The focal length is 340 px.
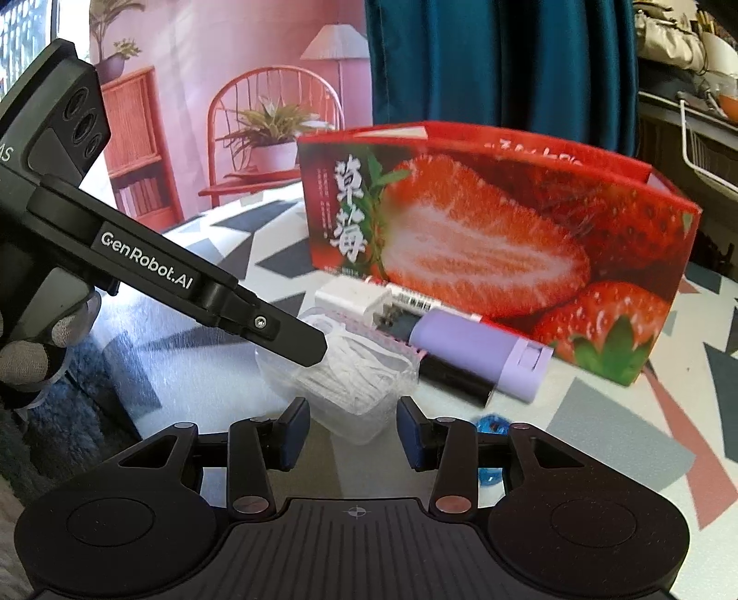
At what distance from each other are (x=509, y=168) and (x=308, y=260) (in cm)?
22.7

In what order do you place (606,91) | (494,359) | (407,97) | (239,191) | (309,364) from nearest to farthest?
1. (309,364)
2. (494,359)
3. (606,91)
4. (407,97)
5. (239,191)

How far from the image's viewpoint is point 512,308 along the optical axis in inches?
8.34

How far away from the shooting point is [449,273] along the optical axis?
233 mm

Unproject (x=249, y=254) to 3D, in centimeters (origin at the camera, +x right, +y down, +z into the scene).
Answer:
(-11.9, -7.8, 37.7)

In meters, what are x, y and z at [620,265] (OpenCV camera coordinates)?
(0.149, -0.032, 0.148)

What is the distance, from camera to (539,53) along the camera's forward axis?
0.350 meters

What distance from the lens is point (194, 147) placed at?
0.827m

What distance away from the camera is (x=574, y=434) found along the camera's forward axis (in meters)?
0.157

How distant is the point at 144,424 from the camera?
183 mm

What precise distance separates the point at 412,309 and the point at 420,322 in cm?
3.7

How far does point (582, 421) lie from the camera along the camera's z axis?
163 mm

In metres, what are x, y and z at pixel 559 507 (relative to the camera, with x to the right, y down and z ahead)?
(0.038, 0.034, 0.049)

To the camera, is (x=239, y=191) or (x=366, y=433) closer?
(x=366, y=433)

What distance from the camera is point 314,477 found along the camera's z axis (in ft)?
0.514

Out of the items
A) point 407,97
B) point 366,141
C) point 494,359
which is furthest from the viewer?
point 407,97

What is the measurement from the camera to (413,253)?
0.245 metres

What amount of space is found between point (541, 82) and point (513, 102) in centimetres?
7.1

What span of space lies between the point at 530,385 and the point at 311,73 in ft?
3.328

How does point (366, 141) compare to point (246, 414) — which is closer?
point (246, 414)

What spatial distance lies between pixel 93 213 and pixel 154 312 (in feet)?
0.799

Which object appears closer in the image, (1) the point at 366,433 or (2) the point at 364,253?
(1) the point at 366,433

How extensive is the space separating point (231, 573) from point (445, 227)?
0.219 m
